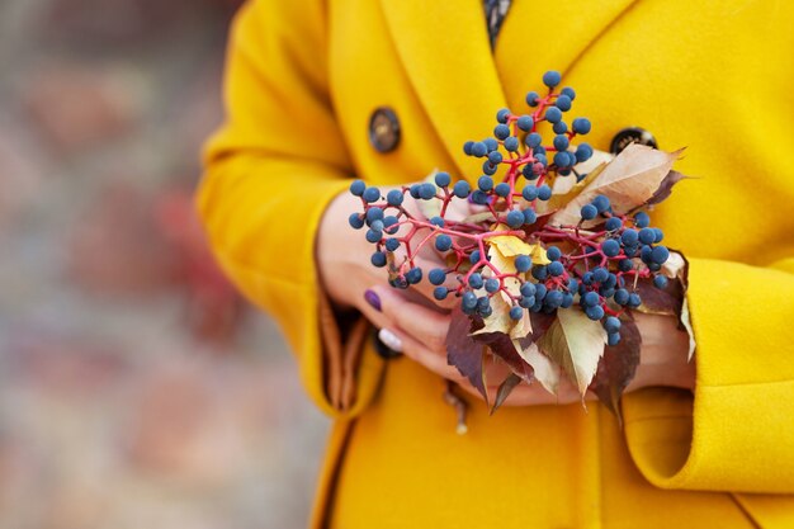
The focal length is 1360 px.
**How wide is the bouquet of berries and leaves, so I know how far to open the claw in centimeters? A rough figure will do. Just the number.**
19

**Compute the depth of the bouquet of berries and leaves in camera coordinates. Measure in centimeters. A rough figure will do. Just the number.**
69

